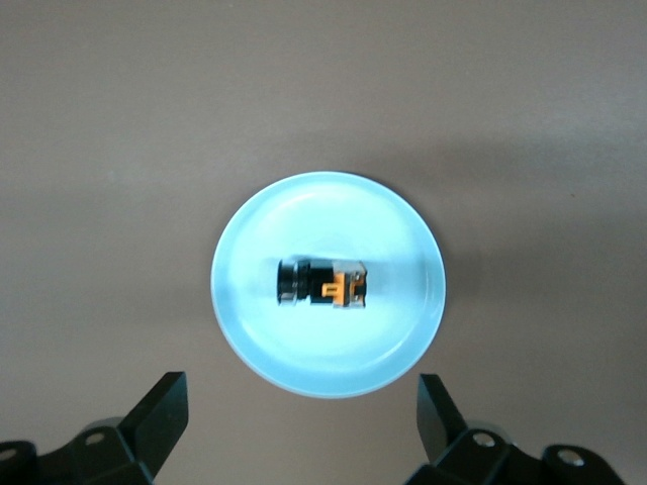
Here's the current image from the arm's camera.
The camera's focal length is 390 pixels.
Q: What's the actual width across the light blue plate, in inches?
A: 7.3 inches.
